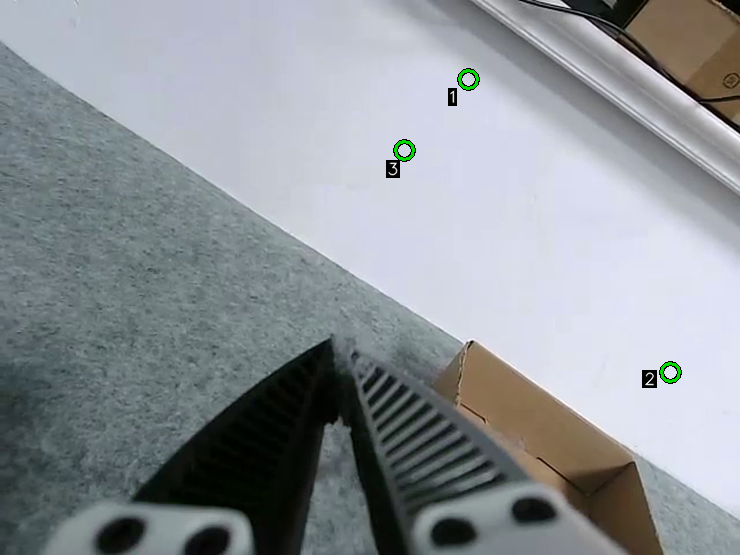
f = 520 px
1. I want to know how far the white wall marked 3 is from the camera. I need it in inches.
roughly 16.5 inches
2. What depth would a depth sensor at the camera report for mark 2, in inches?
roughly 19.0 inches
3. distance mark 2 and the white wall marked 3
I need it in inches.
roughly 12.6 inches
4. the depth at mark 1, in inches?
roughly 15.6 inches
